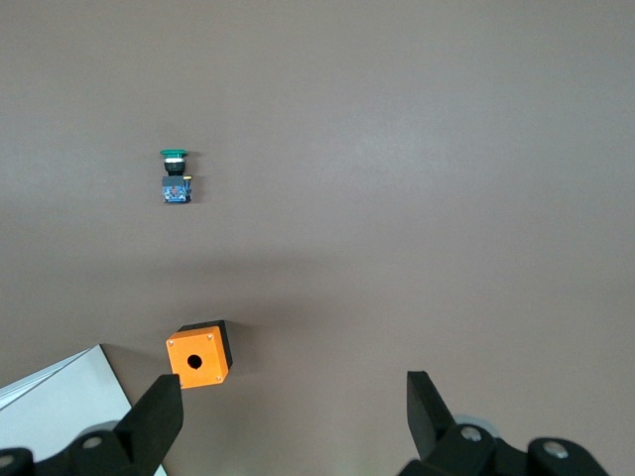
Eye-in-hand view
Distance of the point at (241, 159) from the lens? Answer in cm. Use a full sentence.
From the viewpoint of this photo, the point at (241, 159) is 59 cm away.

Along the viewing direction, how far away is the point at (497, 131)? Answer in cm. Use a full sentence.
From the viewpoint of this photo, the point at (497, 131) is 57 cm away.

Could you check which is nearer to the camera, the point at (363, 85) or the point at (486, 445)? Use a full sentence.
Of the point at (363, 85) and the point at (486, 445), the shallower in depth is the point at (486, 445).

